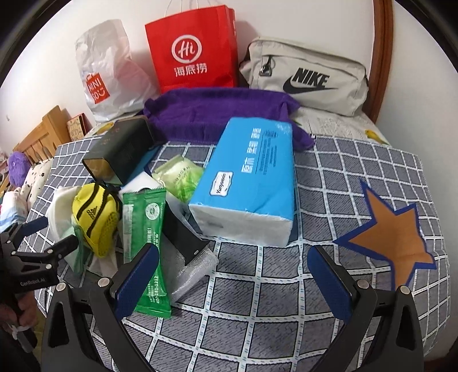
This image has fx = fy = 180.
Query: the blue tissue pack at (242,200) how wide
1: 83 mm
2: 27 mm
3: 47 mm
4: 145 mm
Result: 1
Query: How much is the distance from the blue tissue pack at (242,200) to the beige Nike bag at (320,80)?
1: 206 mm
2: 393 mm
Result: 2
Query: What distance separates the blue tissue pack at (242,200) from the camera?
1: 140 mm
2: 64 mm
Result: 1
